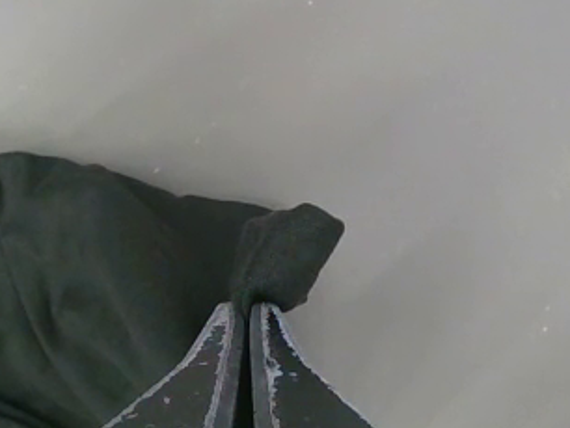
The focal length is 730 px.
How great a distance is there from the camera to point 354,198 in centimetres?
29.1

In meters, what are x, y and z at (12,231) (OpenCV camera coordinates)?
(-0.098, 0.006, 0.259)

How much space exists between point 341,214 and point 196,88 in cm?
7.5

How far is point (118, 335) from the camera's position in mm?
258

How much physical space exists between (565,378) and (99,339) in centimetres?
19.6

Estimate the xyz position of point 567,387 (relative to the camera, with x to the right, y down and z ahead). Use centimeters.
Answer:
(12.1, 7.5, 31.4)

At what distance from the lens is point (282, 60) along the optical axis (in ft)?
0.926

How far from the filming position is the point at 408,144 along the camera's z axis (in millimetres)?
294

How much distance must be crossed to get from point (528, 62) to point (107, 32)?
169 millimetres

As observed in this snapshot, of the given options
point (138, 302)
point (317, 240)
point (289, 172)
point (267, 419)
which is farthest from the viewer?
point (289, 172)

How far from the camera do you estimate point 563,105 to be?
306 millimetres

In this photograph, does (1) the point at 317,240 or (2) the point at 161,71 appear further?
(2) the point at 161,71

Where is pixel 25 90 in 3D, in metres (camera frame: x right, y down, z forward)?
(-0.095, -0.045, 0.265)

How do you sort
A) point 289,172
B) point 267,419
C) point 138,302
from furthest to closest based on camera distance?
point 289,172
point 138,302
point 267,419

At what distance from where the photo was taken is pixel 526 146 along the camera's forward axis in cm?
30.4

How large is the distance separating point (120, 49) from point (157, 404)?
203 mm

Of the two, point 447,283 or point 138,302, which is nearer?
point 138,302

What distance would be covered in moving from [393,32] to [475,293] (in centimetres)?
11.1

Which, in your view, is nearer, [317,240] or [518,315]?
[317,240]

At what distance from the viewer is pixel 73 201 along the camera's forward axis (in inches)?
10.28

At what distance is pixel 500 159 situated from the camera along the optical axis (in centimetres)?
30.2

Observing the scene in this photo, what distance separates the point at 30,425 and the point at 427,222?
171mm

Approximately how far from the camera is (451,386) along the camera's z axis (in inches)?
11.96
